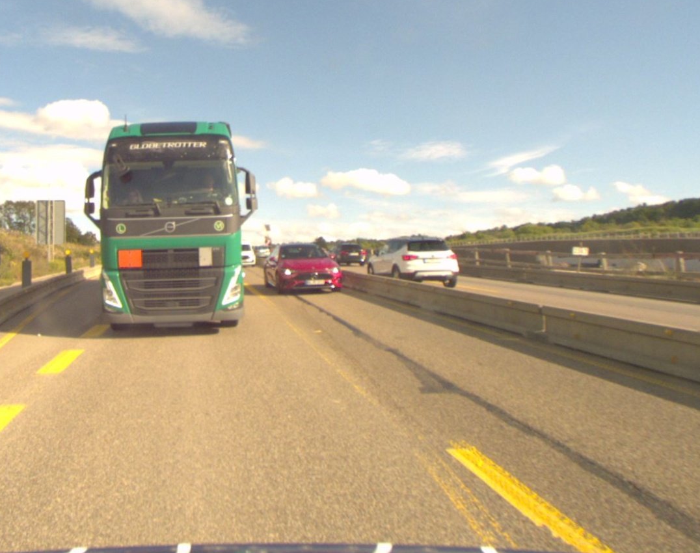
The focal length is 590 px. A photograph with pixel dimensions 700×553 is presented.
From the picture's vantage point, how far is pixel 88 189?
9132 mm

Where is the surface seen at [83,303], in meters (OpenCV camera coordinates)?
(-7.72, 0.83, 15.89)

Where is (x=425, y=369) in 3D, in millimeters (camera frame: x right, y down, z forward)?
(794, 1119, 7836)

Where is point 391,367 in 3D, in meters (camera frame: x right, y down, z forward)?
(0.41, 1.15, 8.08)

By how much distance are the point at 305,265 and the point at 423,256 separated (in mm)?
3385

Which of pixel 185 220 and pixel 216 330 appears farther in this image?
pixel 216 330

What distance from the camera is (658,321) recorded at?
1284 cm

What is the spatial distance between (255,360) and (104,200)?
3.60 meters

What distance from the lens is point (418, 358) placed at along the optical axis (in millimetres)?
8662

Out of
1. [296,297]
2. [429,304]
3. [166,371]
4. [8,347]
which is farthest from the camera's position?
[296,297]

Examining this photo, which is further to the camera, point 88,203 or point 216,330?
point 216,330

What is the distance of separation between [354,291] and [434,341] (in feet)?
29.5

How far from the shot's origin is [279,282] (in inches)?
702

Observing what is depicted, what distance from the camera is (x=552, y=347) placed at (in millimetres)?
9032

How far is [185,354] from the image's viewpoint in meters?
8.59

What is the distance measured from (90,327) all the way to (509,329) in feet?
25.2

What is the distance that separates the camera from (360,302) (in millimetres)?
15618

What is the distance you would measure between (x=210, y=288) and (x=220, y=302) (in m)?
0.30

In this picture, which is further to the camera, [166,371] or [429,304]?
[429,304]

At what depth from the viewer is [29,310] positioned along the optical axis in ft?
45.6

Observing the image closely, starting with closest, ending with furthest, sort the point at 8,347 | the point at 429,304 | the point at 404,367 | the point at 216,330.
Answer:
1. the point at 404,367
2. the point at 8,347
3. the point at 216,330
4. the point at 429,304

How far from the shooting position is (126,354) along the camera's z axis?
28.0 feet

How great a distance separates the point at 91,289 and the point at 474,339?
613 inches
